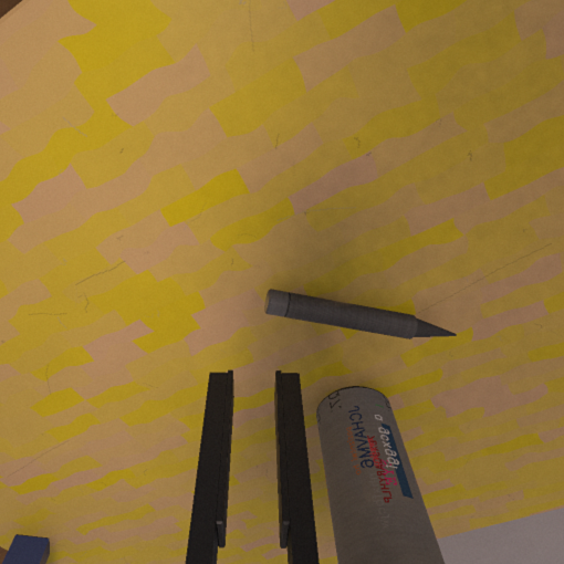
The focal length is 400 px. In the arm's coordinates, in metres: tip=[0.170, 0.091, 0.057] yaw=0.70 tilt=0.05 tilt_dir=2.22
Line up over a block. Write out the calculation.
Block: at (28, 550)
Going straight down, the gripper lands at: (255, 229)
Error right in the picture ≈ -0.212 m
Error up in the picture ≈ -0.333 m
Picture right, in the arm's axes = (cos(yaw), sin(yaw)) = (cos(0.70), sin(0.70)) = (0.765, 0.644)
Picture up, in the arm's axes = (-sin(yaw), cos(yaw)) = (-0.644, 0.765)
Move = error right * picture right + error up * picture up = -0.212 * (0.765, 0.644) + (-0.333) * (-0.644, 0.765) = (0.052, -0.391) m
New position = tip + move = (0.170, 0.091) + (0.052, -0.391) = (0.222, -0.300) m
Length of the move = sqrt(0.052^2 + (-0.391)^2) = 0.394 m
Already lined up (within 0.02 m)? 0.394 >= 0.02, so no
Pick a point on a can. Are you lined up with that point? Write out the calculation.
Can: at (372, 482)
Going straight down, the gripper lands at: (255, 229)
Error right in the picture ≈ 0.064 m
Error up in the picture ≈ -0.118 m
Picture right, in the arm's axes = (cos(yaw), sin(yaw)) = (cos(0.70), sin(0.70)) = (0.765, 0.644)
Picture up, in the arm's axes = (-sin(yaw), cos(yaw)) = (-0.644, 0.765)
Move = error right * picture right + error up * picture up = 0.064 * (0.765, 0.644) + (-0.118) * (-0.644, 0.765) = (0.125, -0.049) m
New position = tip + move = (0.170, 0.091) + (0.125, -0.049) = (0.295, 0.042) m
Length of the move = sqrt(0.125^2 + (-0.049)^2) = 0.134 m
Lined up (within 0.02 m)? 0.134 >= 0.02, so no
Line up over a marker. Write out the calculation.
Marker: at (350, 315)
Going straight down, the gripper lands at: (255, 229)
Error right in the picture ≈ 0.054 m
Error up in the picture ≈ -0.048 m
Picture right, in the arm's axes = (cos(yaw), sin(yaw)) = (cos(0.70), sin(0.70)) = (0.765, 0.644)
Picture up, in the arm's axes = (-sin(yaw), cos(yaw)) = (-0.644, 0.765)
Move = error right * picture right + error up * picture up = 0.054 * (0.765, 0.644) + (-0.048) * (-0.644, 0.765) = (0.072, -0.002) m
New position = tip + move = (0.170, 0.091) + (0.072, -0.002) = (0.242, 0.089) m
Length of the move = sqrt(0.072^2 + (-0.002)^2) = 0.072 m
Already lined up (within 0.02 m)? 0.072 >= 0.02, so no
